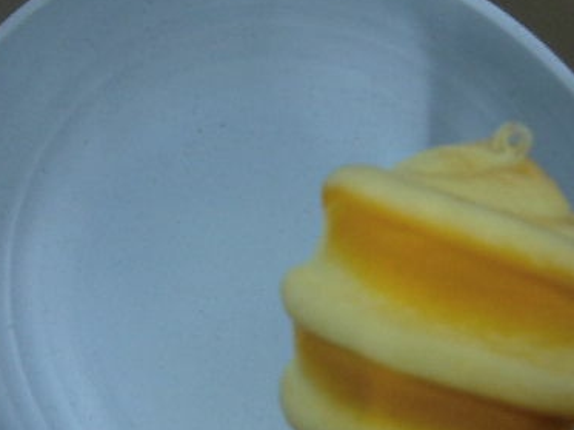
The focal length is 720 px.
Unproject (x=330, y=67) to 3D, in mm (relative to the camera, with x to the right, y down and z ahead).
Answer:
(11, -38, 184)

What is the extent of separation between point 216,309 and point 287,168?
4.6cm

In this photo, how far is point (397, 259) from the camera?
13.0 centimetres

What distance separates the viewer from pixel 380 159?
18.6cm

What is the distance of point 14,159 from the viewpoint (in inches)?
8.07

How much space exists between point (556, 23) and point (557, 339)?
0.08 meters

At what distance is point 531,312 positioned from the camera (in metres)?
0.13

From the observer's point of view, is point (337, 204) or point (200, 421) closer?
point (337, 204)

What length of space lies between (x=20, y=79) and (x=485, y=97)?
119 mm

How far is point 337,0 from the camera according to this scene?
175mm

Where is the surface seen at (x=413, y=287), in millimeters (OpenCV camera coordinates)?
(23, 13, 129)

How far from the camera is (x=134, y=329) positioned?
217 mm

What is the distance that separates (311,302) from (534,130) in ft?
0.24

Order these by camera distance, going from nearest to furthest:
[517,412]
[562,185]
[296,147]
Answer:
[517,412], [562,185], [296,147]

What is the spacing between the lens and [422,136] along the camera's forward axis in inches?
7.20

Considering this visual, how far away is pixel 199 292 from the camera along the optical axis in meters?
0.21

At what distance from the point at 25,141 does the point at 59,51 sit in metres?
0.03

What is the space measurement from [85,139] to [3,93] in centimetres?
2.4

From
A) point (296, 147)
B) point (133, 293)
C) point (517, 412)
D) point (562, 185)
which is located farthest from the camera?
point (133, 293)

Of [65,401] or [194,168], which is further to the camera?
[65,401]

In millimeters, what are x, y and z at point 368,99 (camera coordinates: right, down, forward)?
(21, -30, 185)

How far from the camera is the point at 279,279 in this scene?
0.20 m

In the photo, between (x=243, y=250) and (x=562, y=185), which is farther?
(x=243, y=250)
